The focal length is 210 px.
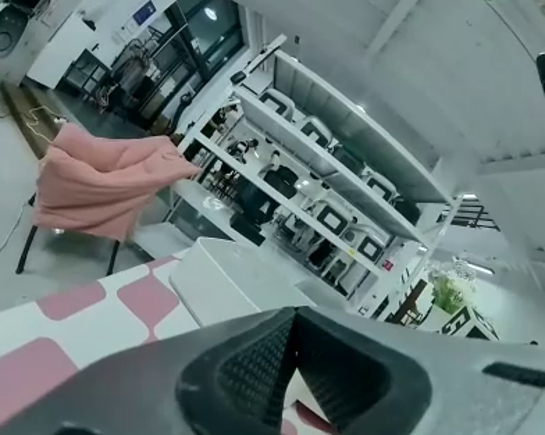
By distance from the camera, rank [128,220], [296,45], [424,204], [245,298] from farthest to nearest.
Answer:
[296,45] > [424,204] > [128,220] > [245,298]

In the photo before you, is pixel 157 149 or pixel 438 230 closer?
pixel 157 149

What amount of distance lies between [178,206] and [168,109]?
18.043ft

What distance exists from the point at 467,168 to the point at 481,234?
2594mm

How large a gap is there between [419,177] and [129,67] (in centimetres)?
539.0

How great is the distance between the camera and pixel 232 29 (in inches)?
210.78

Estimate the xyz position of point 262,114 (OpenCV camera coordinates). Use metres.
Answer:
(-0.085, -0.750, 1.433)

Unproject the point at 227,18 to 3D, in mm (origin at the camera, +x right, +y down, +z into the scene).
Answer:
(-1499, -5920, 4775)

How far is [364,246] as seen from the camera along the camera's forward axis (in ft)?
5.274

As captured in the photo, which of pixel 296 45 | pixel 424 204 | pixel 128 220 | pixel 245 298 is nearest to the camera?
pixel 245 298

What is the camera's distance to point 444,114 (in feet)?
5.927

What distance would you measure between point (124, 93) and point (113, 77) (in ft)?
2.240

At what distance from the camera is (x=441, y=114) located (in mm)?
1847

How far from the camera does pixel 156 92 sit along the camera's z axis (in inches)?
189.82

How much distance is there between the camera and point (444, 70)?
4.462 ft

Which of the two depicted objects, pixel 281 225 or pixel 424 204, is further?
pixel 281 225

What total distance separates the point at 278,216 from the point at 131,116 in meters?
5.242

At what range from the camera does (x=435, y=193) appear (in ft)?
4.898

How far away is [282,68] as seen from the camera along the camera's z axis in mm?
1478

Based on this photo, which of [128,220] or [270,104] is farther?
[270,104]

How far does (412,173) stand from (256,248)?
140.8 centimetres

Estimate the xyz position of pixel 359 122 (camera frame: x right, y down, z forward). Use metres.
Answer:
(0.673, -0.743, 1.464)

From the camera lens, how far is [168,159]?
123.0 cm
